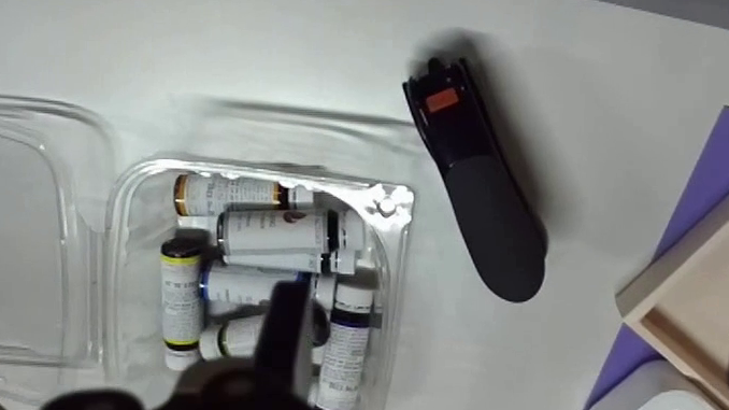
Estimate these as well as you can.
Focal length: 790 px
1. Range to the stapler located at 488,194, in millimetres?
roughly 383 mm
2. Could you estimate how far the point at 70,68 is from the camera, in millimetres?
roughly 445 mm
3. Let me know whether the point at 20,112 is farther from the camera than 760 mm.
nope
4. Find the depth of the point at 673,191. Answer in millimetres.
roughly 430 mm
